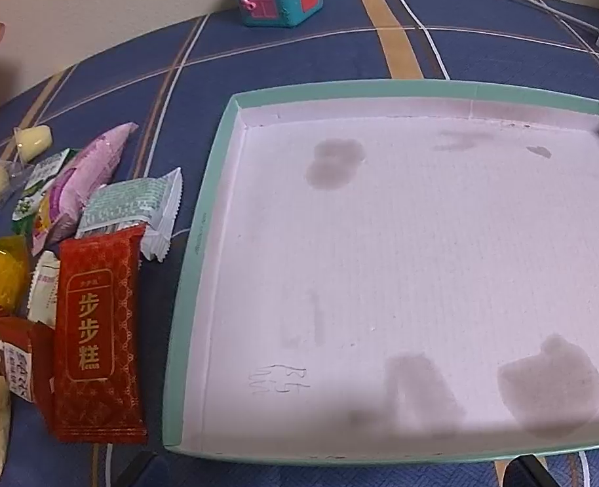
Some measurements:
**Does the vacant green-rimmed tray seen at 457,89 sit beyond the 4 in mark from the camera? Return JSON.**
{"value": true}

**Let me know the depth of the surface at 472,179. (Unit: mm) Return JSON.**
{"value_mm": 233}

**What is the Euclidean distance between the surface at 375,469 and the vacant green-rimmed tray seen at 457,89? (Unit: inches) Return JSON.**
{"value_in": 9.6}

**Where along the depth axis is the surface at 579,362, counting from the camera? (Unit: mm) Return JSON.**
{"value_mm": 159}

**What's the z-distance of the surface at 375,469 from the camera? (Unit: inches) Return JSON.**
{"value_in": 5.9}

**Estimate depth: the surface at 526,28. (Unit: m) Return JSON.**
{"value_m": 0.357}

